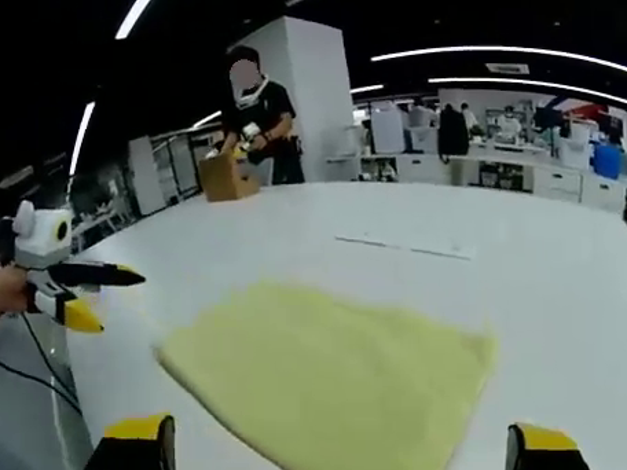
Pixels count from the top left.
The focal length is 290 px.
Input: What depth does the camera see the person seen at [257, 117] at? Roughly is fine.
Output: About 160 centimeters
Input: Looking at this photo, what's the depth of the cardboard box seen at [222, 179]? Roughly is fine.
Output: About 136 centimeters
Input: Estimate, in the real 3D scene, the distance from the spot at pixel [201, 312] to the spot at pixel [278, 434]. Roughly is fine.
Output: About 26 centimeters
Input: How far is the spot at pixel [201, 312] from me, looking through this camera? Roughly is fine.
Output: About 41 centimeters
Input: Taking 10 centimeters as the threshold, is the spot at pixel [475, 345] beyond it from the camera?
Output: Yes
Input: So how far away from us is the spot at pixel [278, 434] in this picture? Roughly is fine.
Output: About 20 centimeters
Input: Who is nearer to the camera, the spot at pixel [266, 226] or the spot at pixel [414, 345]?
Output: The spot at pixel [414, 345]
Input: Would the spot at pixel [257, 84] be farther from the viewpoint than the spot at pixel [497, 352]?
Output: Yes
